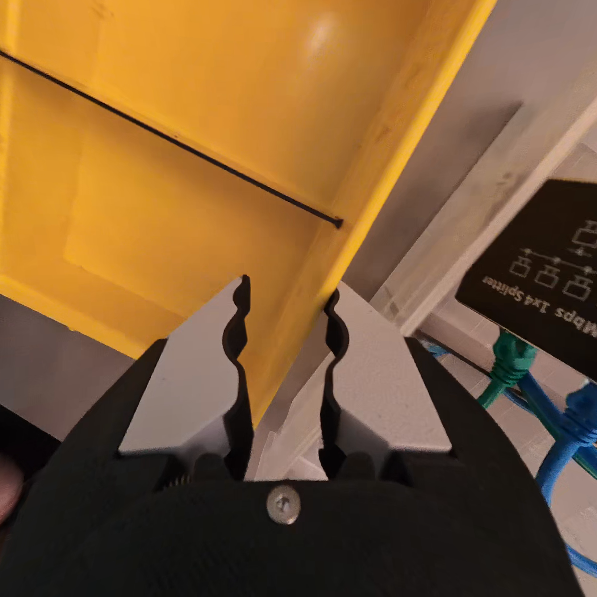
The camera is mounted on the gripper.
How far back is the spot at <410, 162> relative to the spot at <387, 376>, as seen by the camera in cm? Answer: 11.2 cm
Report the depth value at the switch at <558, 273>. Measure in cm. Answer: 11.4 cm
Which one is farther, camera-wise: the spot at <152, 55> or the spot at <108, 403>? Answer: the spot at <152, 55>
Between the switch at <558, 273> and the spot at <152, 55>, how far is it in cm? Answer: 25.5 cm
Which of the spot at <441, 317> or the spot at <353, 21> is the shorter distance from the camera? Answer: the spot at <353, 21>
